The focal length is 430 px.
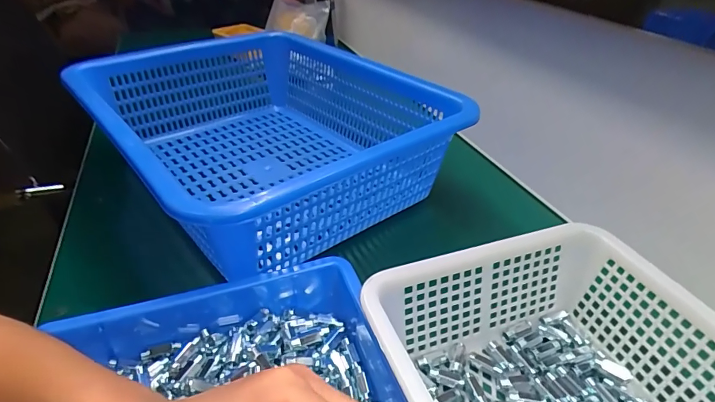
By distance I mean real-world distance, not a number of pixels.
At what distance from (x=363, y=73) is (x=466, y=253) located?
0.34 m

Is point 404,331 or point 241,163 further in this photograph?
point 241,163

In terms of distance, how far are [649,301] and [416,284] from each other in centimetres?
18.4

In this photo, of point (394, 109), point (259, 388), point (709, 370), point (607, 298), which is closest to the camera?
point (259, 388)

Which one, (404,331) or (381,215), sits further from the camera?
(381,215)

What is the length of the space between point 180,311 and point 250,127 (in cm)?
41.3

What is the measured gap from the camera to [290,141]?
66.3cm

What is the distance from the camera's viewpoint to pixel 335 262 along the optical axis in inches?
14.57

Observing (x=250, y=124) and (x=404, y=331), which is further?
(x=250, y=124)

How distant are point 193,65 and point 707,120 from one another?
75.6 centimetres

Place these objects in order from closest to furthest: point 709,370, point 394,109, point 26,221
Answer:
point 709,370 → point 394,109 → point 26,221

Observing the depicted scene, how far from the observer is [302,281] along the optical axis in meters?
0.40

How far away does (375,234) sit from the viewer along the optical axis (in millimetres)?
502

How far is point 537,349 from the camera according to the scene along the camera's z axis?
365 mm

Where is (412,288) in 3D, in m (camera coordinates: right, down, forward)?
(0.043, 0.068, 0.336)

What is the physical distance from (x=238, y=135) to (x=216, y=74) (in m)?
0.10

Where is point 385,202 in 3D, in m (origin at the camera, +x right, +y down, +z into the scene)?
(0.031, 0.002, 0.483)

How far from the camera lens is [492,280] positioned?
0.36 m

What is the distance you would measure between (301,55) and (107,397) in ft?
1.96

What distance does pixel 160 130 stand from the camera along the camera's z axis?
2.182 feet

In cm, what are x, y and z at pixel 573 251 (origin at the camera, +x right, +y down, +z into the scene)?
(18.9, 4.4, 37.7)

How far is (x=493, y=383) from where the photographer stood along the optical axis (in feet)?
1.14

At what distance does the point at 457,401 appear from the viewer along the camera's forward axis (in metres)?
0.33
